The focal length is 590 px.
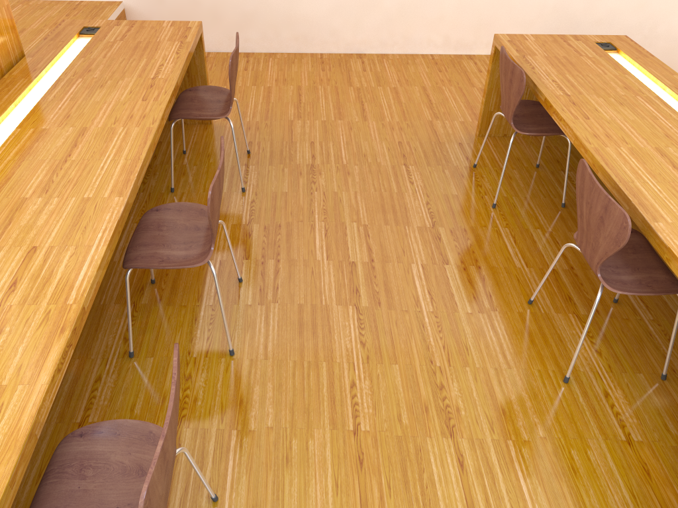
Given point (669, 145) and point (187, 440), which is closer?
point (187, 440)

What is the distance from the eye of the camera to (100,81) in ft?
8.46

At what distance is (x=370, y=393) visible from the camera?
202cm

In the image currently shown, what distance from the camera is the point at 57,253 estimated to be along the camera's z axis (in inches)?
63.9

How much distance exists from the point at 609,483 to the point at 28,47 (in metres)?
3.75

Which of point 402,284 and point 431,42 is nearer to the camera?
point 402,284

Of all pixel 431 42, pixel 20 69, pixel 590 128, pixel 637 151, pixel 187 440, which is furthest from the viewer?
pixel 431 42

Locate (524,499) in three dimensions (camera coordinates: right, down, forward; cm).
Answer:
(55, 73, 173)

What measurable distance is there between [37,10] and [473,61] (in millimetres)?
3219

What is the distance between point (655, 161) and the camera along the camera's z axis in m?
2.14

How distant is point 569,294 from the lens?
2.46m

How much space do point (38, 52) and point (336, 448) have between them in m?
2.36

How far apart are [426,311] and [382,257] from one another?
14.8 inches

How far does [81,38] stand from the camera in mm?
3071

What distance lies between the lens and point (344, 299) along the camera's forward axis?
240 cm

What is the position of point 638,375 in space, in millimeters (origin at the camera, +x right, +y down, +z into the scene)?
(1084, 440, 2125)

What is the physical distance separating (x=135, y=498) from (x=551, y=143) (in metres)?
3.08

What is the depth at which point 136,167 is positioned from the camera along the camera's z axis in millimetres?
2001

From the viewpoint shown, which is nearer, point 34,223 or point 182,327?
point 34,223

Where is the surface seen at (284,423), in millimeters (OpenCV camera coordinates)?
(-179, 555, 1919)

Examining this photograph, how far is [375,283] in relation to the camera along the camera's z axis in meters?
2.48

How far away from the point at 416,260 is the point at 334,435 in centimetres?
98

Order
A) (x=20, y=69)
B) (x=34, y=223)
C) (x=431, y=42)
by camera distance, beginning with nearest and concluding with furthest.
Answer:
1. (x=34, y=223)
2. (x=20, y=69)
3. (x=431, y=42)
